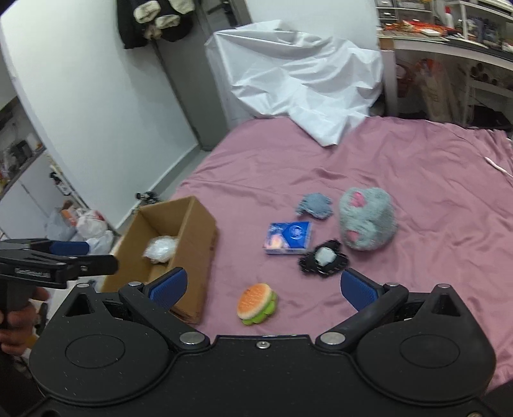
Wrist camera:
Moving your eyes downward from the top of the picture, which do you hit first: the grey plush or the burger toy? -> the grey plush
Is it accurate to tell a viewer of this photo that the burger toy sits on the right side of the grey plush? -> no
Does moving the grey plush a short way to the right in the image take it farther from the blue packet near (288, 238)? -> yes
